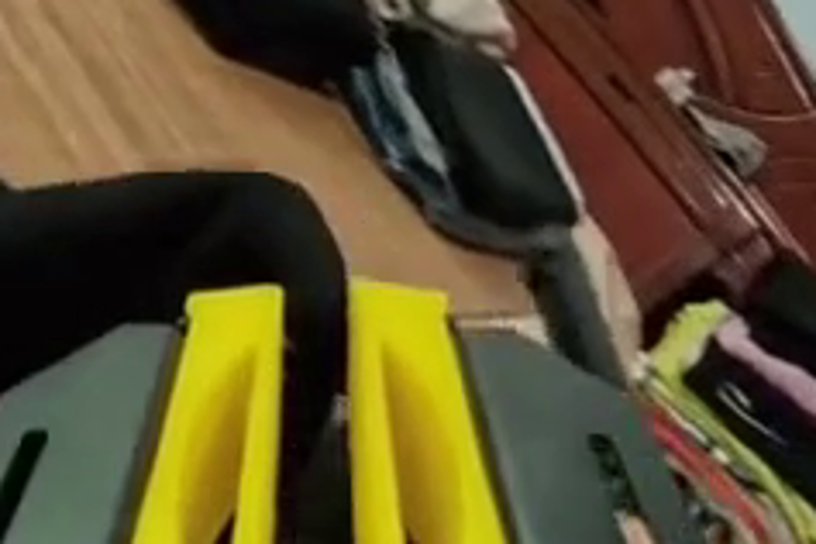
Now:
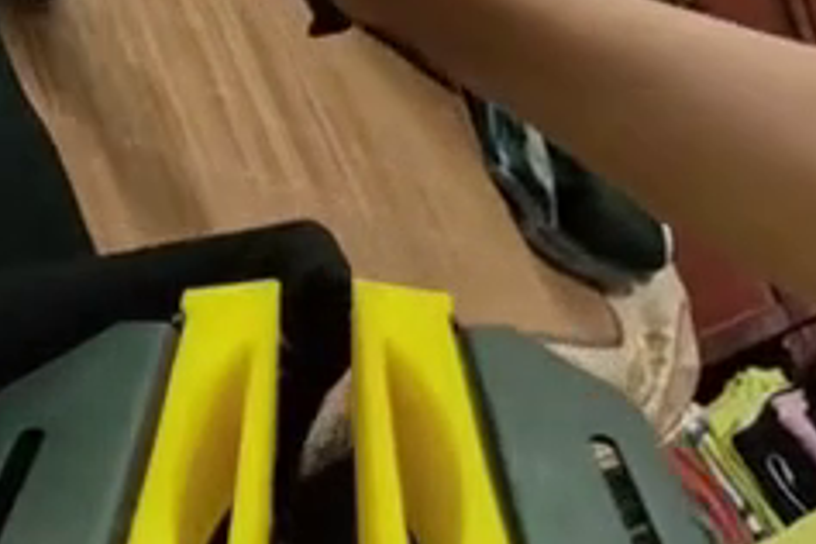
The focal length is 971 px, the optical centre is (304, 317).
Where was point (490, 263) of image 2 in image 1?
[402, 252]
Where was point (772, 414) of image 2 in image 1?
[717, 345]
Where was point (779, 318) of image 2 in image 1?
[707, 249]
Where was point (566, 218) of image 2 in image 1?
[466, 196]
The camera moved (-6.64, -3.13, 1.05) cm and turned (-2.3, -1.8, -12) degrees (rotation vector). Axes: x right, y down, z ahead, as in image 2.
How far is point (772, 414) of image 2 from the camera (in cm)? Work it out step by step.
Match in image 1: (717, 345)
Lens distortion: too large to triangulate
Estimated depth ≈ 153.5 cm
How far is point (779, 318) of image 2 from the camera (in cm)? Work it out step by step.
Match in image 1: (707, 249)
Lens distortion: too large to triangulate
Estimated depth ≈ 177.8 cm
